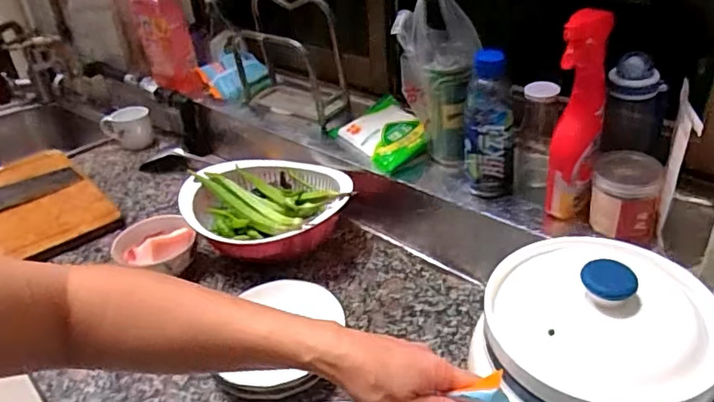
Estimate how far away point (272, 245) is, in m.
0.831
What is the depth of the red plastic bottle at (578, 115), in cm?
68.6
